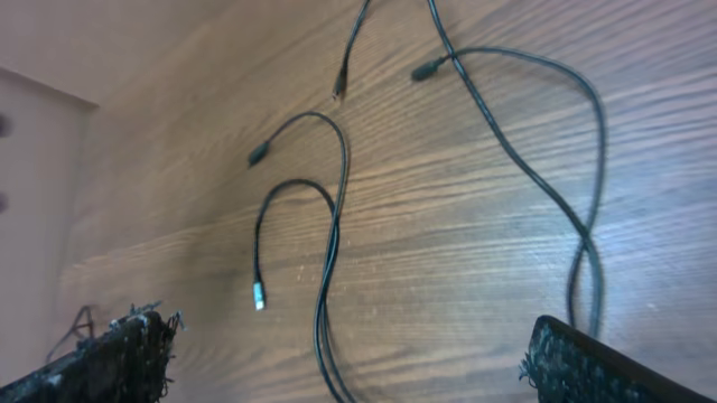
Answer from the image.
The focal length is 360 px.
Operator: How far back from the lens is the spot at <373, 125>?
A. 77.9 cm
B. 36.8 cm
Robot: B
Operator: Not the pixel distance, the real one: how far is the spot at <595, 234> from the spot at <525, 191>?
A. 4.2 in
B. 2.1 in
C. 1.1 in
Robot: B
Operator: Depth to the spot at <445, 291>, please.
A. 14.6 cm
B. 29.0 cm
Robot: B
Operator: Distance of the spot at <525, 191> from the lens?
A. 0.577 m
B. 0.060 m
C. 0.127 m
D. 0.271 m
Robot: D
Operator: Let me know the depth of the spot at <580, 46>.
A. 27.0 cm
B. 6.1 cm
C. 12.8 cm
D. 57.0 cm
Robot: A
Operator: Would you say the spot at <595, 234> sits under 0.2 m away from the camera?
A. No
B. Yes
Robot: A
